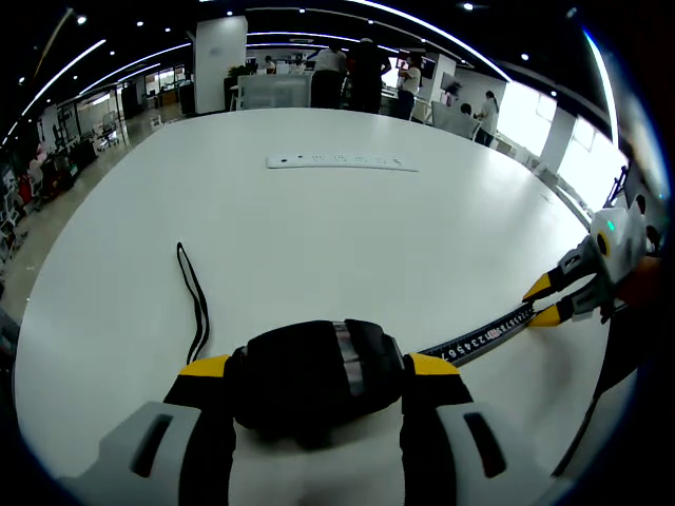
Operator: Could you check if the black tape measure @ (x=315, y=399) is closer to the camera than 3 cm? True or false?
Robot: false
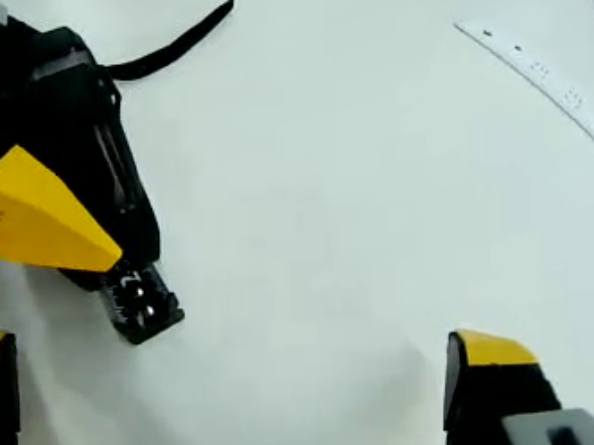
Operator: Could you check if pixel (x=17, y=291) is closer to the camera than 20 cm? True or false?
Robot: true
